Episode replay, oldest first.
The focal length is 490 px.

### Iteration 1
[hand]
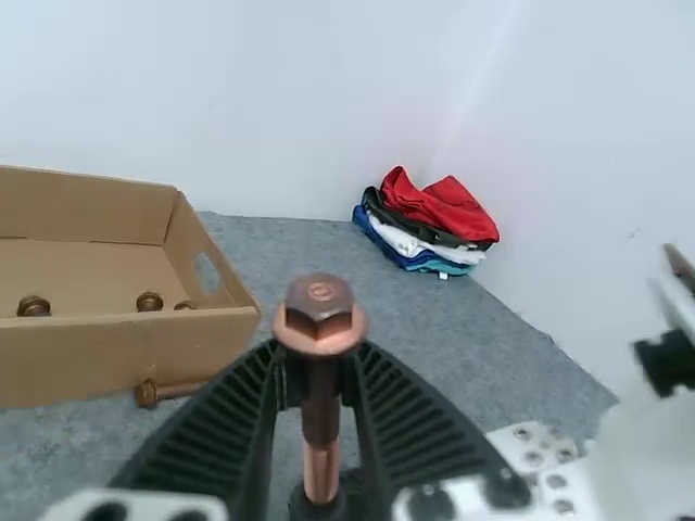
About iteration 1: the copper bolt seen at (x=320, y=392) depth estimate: 12.6 cm
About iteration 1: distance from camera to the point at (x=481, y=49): 74.3 cm

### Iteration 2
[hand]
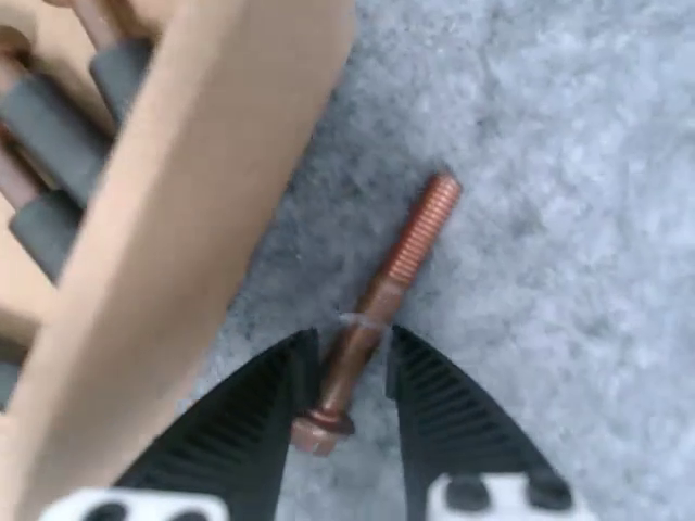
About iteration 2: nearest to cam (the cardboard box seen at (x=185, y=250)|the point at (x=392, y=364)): The cardboard box seen at (x=185, y=250)
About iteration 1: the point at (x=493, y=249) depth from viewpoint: 76.4 cm
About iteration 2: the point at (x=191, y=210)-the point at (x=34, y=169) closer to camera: The point at (x=191, y=210)
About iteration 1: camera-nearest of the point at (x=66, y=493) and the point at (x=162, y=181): The point at (x=66, y=493)
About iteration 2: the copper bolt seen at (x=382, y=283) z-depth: 11.9 cm
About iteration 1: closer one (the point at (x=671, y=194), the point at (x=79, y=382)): The point at (x=79, y=382)
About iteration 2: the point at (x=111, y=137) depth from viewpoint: 12.7 cm
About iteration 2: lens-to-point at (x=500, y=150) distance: 12.0 cm
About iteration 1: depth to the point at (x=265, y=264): 55.7 cm
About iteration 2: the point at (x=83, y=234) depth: 6.4 cm
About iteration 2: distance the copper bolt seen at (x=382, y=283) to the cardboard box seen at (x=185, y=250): 5.1 cm
